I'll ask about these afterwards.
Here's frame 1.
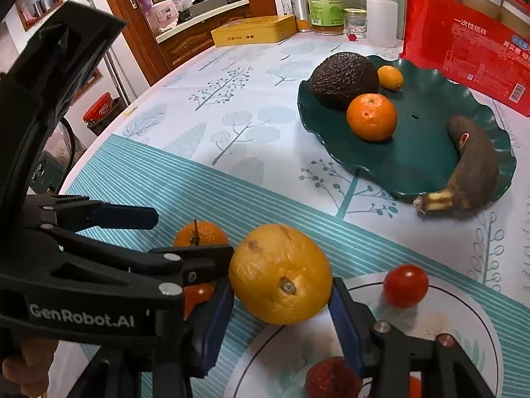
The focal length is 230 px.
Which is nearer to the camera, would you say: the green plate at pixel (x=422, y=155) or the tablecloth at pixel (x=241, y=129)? Looks like the green plate.
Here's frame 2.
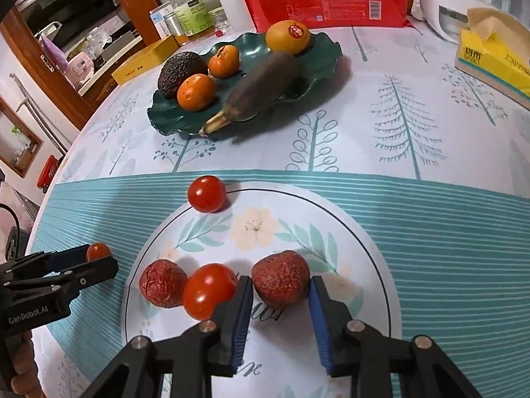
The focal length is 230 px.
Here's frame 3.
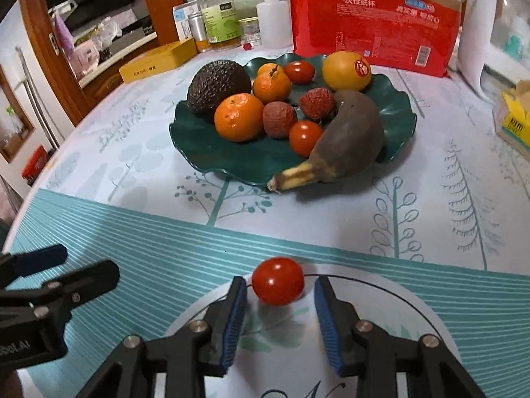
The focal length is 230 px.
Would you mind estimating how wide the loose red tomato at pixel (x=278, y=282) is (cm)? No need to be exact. It's about 3 cm across.
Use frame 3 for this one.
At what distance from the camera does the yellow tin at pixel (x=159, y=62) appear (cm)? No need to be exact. About 35 cm from the camera.
